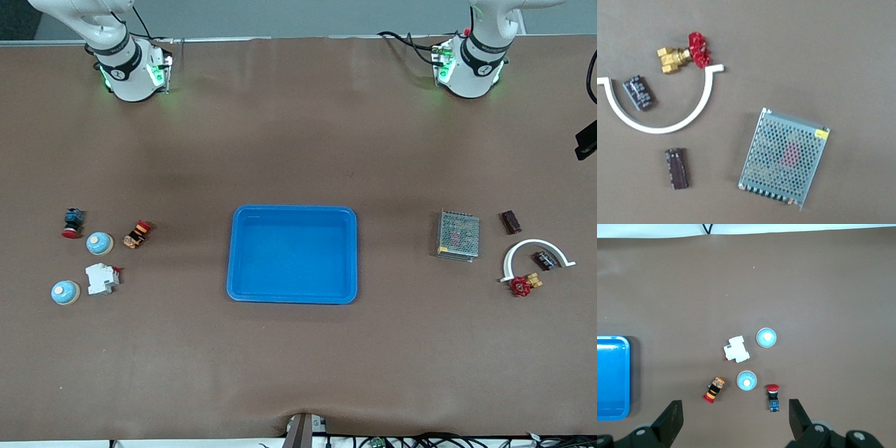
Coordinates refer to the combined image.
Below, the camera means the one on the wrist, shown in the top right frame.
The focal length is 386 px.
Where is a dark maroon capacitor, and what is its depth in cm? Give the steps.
Location: (676, 169)
Edges: (675, 148), (679, 189)
Size in pixels = √((679 − 675)² + (189 − 148)²) = 41 px
Physical size ≈ 6.4 cm
Depth = focal length × physical size ÷ size in pixels = 386 × 6.4 ÷ 41 = 60.3 cm
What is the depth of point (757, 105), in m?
0.59
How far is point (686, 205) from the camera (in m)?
0.63
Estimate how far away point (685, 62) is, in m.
0.57
